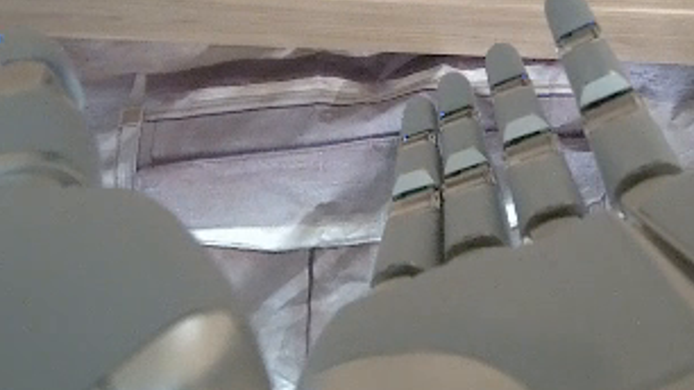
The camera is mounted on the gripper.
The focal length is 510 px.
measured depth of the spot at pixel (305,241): 627 mm
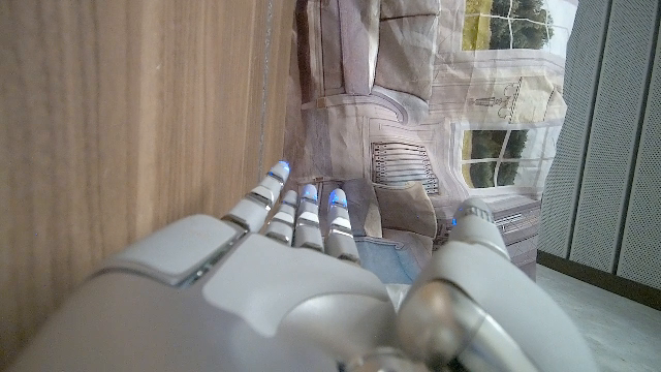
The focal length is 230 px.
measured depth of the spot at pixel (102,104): 100 mm
